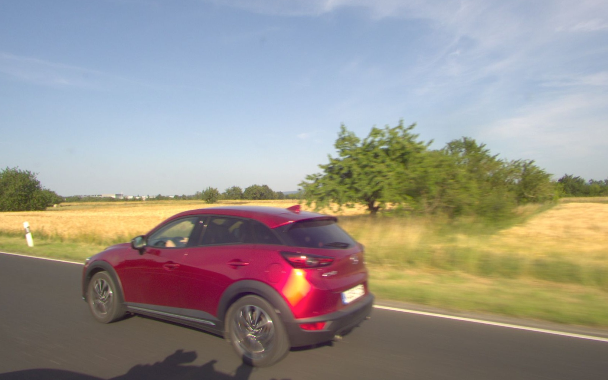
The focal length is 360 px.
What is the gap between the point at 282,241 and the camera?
11.5ft

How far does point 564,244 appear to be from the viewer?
1132 centimetres

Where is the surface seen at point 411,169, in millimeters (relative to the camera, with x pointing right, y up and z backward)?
(5176, 965, -17780)

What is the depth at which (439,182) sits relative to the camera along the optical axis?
1579cm

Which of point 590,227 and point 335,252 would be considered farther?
point 590,227

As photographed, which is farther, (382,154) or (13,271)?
(382,154)

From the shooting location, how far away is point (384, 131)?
1841 cm

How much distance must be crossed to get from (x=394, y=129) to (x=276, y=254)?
52.2 feet

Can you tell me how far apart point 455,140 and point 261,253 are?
117 ft

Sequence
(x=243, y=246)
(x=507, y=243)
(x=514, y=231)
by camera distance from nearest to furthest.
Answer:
(x=243, y=246), (x=507, y=243), (x=514, y=231)

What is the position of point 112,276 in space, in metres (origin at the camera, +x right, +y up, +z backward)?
(-2.45, -1.06, -4.55)

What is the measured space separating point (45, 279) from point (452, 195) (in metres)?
15.4

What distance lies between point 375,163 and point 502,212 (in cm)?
592

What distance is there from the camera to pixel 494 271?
8.28 m

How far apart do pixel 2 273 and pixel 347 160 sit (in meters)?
14.6

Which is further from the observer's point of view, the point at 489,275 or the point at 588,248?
the point at 588,248

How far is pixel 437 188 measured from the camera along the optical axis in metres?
15.3

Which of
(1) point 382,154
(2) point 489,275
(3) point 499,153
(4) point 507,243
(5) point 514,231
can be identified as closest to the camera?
(2) point 489,275

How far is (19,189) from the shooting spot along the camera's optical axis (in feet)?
198

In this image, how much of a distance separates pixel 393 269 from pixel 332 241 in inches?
245

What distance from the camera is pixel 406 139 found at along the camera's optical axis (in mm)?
18000

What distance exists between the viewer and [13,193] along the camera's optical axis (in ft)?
197

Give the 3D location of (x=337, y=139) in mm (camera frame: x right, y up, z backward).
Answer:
(1974, 2819, -21364)
